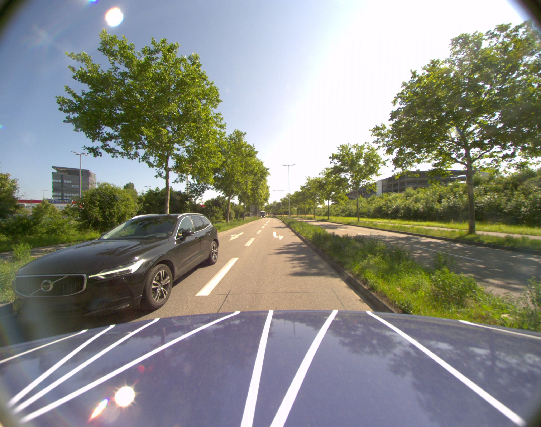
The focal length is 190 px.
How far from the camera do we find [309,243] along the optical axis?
928 centimetres

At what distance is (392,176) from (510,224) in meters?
13.0

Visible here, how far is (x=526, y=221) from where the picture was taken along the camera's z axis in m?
16.9

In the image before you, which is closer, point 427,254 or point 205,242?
point 205,242

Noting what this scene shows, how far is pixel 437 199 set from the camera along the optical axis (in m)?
26.8

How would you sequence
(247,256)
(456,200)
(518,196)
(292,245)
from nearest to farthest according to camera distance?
(247,256) → (292,245) → (518,196) → (456,200)

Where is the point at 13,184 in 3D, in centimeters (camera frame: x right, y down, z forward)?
(-2078, -250, 1532)

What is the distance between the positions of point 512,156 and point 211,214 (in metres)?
44.7

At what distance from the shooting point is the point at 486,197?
20.4 metres

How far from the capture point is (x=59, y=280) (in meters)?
2.44

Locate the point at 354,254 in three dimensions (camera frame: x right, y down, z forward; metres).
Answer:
(2.65, 1.24, 6.06)

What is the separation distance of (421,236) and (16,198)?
23.5 metres

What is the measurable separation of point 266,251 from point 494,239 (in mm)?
13110

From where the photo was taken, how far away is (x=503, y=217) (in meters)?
18.8

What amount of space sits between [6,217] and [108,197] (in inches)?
219

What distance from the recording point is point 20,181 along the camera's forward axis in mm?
15621

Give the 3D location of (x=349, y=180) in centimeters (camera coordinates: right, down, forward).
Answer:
(1100, -493, 2678)

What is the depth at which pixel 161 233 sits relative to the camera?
19.5 feet

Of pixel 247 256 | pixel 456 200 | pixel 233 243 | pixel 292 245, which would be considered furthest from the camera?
pixel 456 200

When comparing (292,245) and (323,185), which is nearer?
(292,245)

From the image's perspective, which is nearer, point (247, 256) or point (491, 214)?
point (247, 256)

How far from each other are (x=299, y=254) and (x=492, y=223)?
2412 centimetres

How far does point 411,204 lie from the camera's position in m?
31.5
